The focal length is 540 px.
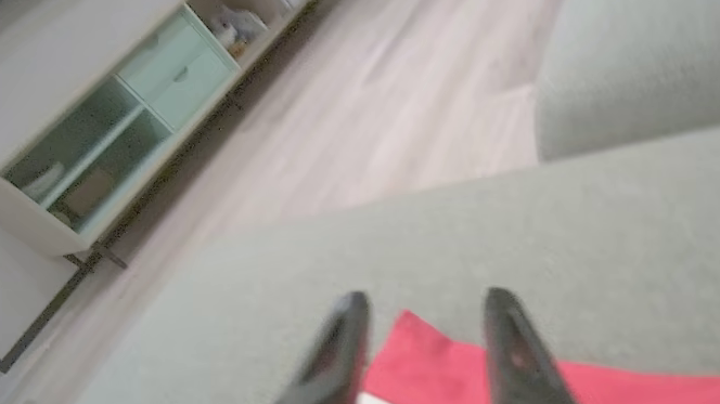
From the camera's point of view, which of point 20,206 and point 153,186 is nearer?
point 20,206

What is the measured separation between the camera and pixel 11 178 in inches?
77.05

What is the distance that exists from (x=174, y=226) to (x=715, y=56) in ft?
6.04

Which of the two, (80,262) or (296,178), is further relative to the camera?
(80,262)

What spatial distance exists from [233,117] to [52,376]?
130.3 cm

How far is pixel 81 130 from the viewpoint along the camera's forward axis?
82.09 inches

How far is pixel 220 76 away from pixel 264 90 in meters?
0.28

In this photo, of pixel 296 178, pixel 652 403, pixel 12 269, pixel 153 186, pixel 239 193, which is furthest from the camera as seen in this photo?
pixel 153 186

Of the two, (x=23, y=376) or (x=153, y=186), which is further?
(x=153, y=186)

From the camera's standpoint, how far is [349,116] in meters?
1.70

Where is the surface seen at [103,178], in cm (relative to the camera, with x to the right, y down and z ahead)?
(-94.1, -8.1, 210.1)

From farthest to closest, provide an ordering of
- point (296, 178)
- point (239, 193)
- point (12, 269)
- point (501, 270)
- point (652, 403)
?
point (12, 269), point (239, 193), point (296, 178), point (501, 270), point (652, 403)

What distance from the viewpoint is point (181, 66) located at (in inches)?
86.60

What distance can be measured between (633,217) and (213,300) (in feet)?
1.19

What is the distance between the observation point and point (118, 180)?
7.002ft

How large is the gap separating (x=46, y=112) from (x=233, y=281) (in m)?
2.02

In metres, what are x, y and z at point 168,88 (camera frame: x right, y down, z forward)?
(-0.709, -0.419, 2.144)

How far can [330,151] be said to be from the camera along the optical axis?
1584mm

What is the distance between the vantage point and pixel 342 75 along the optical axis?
6.655ft

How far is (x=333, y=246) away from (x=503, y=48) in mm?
1118

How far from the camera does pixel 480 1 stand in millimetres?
1714

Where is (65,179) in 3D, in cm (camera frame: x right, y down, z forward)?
(-101.0, -7.2, 197.1)

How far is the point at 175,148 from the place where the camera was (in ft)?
6.95
